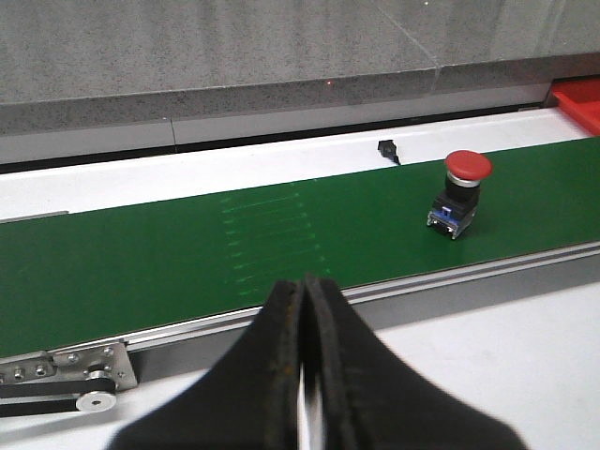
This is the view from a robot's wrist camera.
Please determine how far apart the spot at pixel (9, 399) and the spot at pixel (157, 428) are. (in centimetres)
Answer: 34.1
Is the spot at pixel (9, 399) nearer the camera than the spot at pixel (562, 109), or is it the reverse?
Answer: spot at pixel (9, 399)
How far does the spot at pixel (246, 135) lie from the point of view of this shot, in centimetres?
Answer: 65.8
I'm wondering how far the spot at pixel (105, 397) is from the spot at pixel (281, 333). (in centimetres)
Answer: 31.4
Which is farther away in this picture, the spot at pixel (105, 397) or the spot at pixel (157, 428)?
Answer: spot at pixel (105, 397)
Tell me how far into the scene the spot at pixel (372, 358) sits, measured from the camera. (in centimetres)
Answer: 7.9
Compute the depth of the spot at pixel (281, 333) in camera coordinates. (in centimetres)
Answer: 8.9
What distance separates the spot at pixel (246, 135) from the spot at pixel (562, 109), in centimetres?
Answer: 50.6
